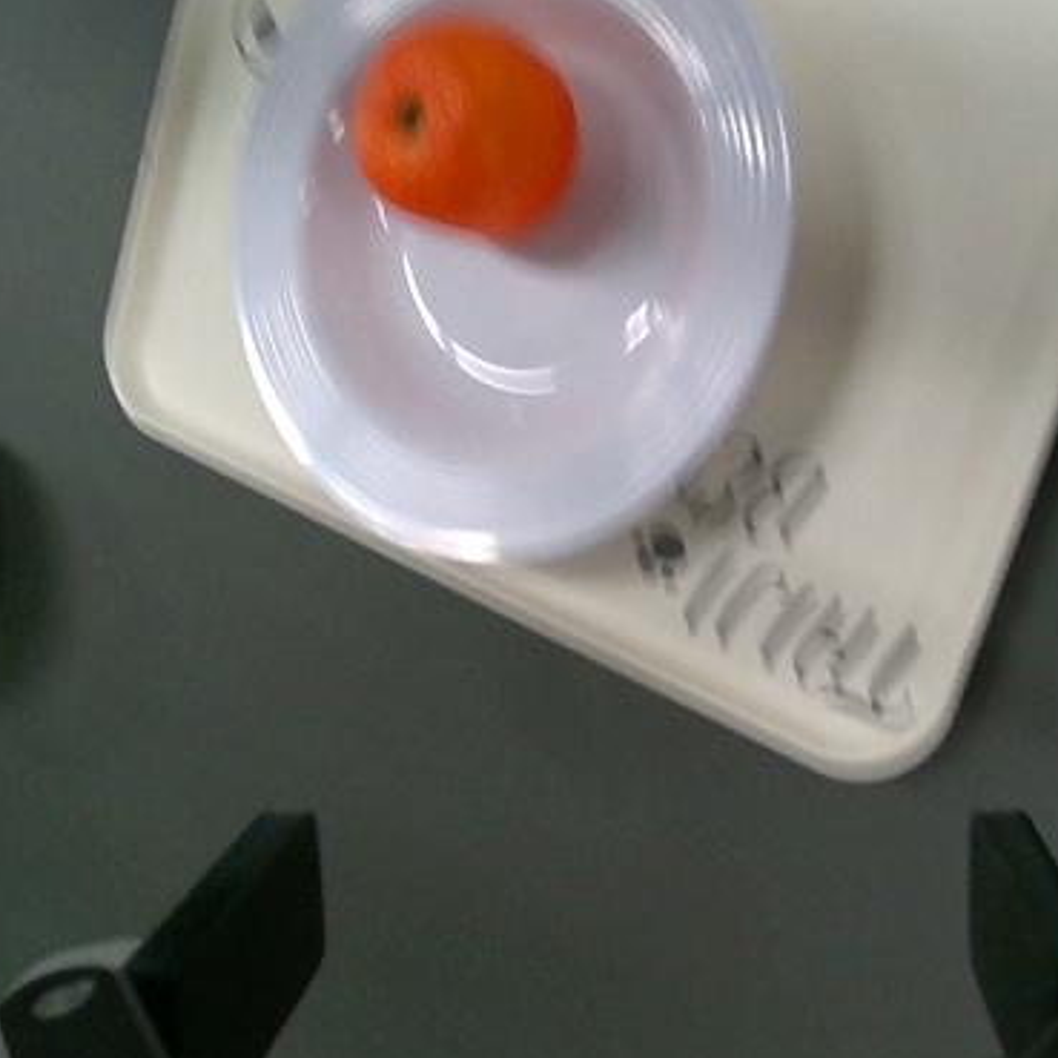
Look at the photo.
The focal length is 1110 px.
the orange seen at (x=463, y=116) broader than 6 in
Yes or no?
no
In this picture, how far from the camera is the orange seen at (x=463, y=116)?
I'd estimate 338 mm.
